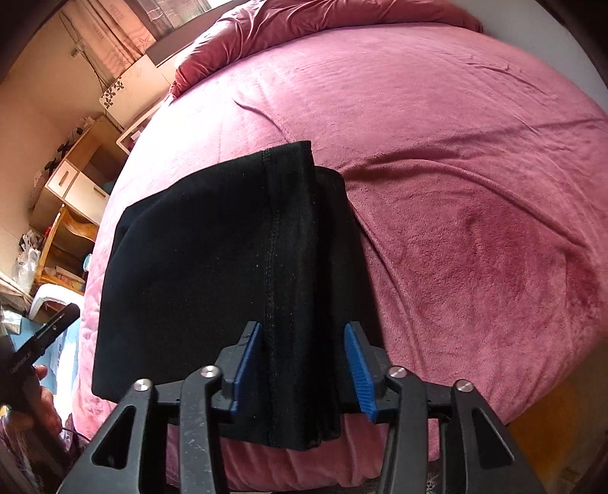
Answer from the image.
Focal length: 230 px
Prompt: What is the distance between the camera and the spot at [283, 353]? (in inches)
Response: 5.2

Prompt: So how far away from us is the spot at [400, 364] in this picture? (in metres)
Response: 0.160

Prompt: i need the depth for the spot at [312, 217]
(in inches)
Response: 6.3

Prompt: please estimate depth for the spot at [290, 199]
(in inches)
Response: 6.7

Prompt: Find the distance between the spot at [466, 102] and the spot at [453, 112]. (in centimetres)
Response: 6.1

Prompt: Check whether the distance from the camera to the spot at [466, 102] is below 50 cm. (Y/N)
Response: Y

